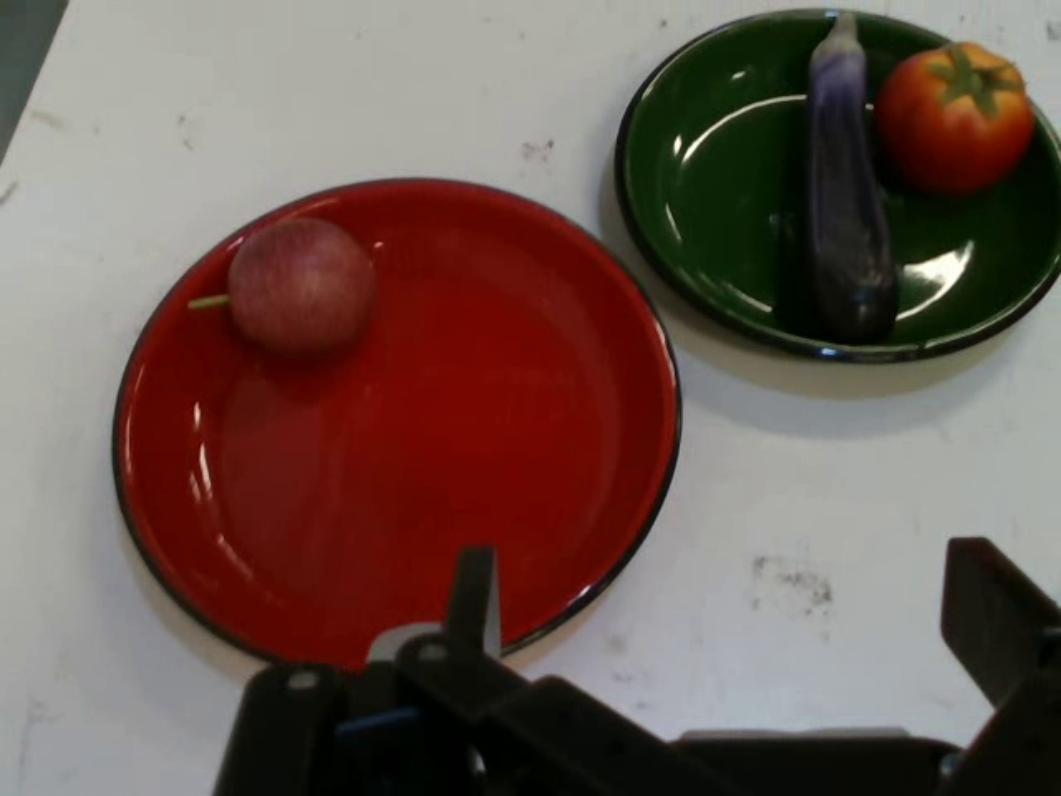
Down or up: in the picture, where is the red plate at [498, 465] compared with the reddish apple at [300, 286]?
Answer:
down
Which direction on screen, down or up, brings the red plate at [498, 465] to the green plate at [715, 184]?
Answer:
up
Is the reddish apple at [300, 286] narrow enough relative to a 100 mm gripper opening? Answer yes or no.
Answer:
Yes
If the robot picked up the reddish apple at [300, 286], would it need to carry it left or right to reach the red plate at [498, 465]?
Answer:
right
